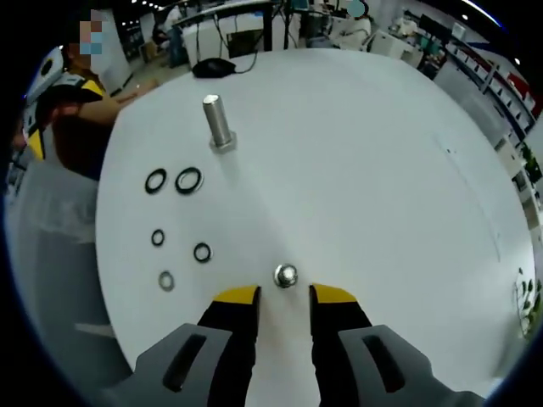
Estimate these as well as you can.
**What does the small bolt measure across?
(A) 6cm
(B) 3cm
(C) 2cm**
C

